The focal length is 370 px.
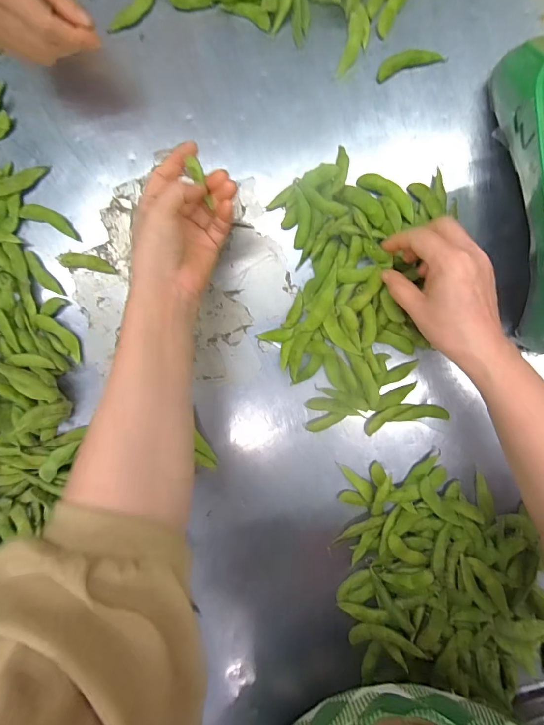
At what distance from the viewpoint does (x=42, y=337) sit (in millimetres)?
390

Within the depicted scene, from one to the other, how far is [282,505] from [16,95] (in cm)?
50.3

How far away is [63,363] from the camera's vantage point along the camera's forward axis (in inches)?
15.39

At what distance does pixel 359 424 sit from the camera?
1.264 feet

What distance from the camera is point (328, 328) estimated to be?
0.365 metres

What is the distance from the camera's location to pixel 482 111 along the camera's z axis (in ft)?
1.157

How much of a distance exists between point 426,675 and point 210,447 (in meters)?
0.306

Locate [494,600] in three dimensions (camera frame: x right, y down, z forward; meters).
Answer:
(0.212, 0.225, 0.343)

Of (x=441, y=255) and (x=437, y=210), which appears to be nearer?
(x=441, y=255)

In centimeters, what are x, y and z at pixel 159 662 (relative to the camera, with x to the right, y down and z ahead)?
(-5.8, 15.7, 20.1)

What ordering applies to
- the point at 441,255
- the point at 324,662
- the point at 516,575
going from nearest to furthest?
1. the point at 441,255
2. the point at 516,575
3. the point at 324,662

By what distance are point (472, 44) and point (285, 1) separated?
18.9cm

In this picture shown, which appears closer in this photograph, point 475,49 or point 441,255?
point 441,255

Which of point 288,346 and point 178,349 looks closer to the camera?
point 178,349

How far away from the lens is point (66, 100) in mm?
383

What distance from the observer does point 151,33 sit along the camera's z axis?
37.5cm

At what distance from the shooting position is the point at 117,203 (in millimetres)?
385

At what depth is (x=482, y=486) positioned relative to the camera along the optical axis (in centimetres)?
37.0

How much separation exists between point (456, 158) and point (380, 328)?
18.9cm

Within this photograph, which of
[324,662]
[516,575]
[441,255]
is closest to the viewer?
[441,255]

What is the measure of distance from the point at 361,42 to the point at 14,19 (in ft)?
0.974

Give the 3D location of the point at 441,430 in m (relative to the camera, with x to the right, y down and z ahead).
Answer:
(0.180, 0.071, 0.382)

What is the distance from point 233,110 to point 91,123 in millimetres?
146
